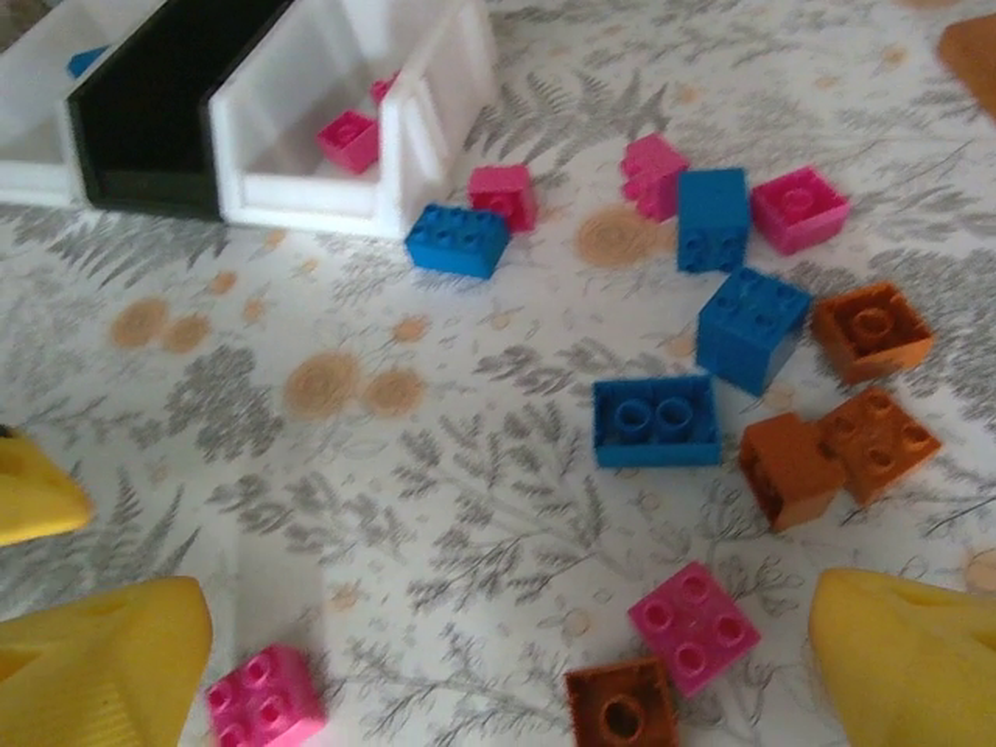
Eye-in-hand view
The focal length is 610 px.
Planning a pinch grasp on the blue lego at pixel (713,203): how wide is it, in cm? 3.1 centimetres.
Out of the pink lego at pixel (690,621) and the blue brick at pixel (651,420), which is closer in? The pink lego.
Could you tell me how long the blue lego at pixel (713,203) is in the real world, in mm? 47 millimetres.
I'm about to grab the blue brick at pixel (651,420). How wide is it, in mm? 47 millimetres.
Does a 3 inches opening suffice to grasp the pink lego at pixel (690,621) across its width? Yep.
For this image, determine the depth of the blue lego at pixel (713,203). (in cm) 27.9 centimetres.
